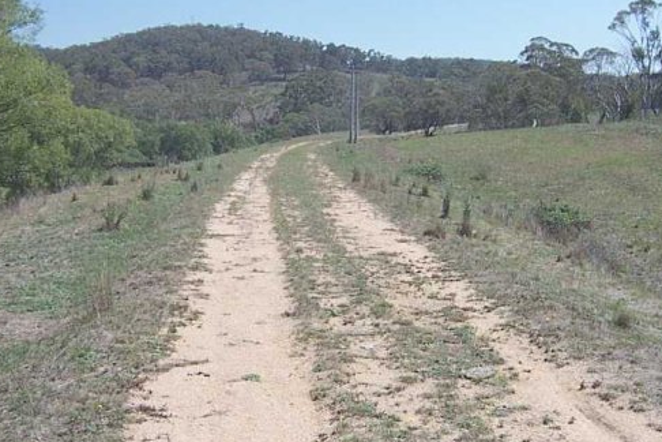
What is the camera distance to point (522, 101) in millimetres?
79118

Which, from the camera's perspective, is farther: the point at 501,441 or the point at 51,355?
the point at 51,355

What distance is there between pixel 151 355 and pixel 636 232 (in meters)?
17.1

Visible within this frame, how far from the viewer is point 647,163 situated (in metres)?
37.9

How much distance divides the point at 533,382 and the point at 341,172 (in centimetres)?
2273

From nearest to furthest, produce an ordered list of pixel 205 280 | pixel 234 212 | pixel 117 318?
pixel 117 318
pixel 205 280
pixel 234 212

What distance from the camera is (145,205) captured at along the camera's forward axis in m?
19.7

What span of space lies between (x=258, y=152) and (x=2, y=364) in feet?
133

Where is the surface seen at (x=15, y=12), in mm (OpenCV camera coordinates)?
(-9053, -5961, 23152)

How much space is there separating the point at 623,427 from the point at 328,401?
2.12m

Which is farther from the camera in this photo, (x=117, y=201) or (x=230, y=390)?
(x=117, y=201)

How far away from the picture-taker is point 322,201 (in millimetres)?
19566

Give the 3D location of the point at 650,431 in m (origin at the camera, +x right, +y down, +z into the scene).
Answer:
(2.17, 1.43, 5.53)

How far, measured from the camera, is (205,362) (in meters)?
7.22

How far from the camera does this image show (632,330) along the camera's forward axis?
26.3 feet

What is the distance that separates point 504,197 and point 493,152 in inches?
659

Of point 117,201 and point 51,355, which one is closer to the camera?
point 51,355

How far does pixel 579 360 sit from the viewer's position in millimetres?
7025

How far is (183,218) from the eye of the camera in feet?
54.4

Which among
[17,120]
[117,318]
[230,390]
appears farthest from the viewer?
[17,120]

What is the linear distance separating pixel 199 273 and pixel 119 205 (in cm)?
899

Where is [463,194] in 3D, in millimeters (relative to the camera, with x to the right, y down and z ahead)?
(4275, -852, 26272)

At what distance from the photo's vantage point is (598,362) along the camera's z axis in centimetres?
696
